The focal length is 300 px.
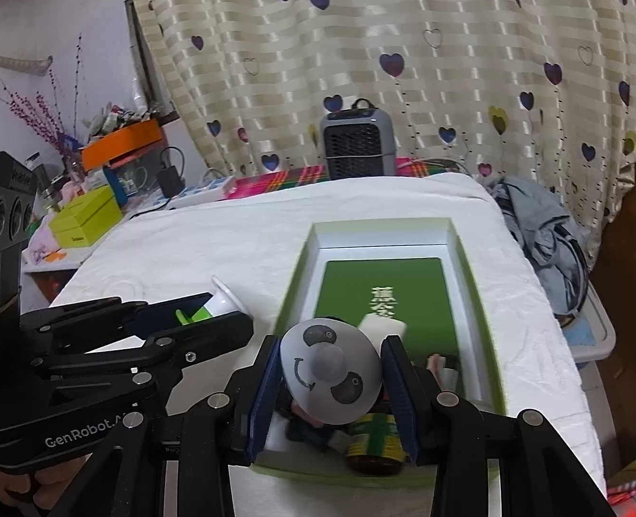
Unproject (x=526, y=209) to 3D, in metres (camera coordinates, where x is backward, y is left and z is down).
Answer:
(-0.451, -0.395, -0.098)

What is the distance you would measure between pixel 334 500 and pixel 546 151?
35.11 inches

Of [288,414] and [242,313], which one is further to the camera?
[288,414]

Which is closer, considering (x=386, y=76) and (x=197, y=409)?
(x=197, y=409)

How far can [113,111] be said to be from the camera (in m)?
0.663

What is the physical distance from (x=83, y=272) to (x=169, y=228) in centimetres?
22.3

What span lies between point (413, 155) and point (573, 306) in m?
0.532

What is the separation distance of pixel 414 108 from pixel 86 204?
884 millimetres

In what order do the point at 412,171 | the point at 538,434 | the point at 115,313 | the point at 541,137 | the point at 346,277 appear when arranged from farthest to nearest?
the point at 541,137 > the point at 412,171 > the point at 346,277 > the point at 115,313 > the point at 538,434

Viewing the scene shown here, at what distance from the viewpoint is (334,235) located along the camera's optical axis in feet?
1.030

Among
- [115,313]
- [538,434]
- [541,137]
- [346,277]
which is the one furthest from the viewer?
[541,137]

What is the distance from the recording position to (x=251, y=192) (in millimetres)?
573

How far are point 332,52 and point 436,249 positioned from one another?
54.4cm

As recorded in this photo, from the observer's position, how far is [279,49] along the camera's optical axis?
1.955ft

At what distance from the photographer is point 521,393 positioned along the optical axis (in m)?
0.148

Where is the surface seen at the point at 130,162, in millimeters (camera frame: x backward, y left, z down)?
(-756, 592, -307)

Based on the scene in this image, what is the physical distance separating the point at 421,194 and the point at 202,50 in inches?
27.76

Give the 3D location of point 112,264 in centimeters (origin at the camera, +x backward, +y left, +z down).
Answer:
(-43.0, 36.5, 0.7)

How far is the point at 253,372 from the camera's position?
0.091m

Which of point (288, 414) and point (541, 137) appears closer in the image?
point (288, 414)

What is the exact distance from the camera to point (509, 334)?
0.620 feet

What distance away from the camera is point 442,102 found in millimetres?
617

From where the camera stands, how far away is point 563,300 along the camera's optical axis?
15.31 inches
